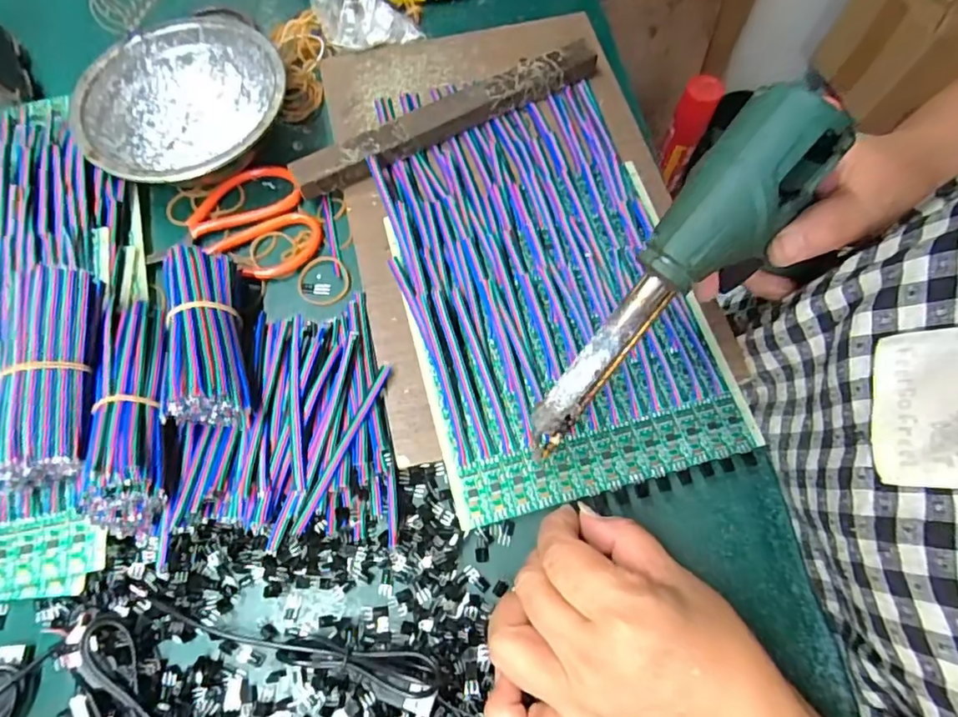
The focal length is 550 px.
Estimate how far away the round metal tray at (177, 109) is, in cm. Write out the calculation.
Opposite edges: (70, 100), (283, 100)
Physical size ≈ 13.8 cm
Size in the image = 283 - 70 = 213 px
Depth = focal length × physical size / size in the image = 550 × 13.8 / 213 = 35.6 cm
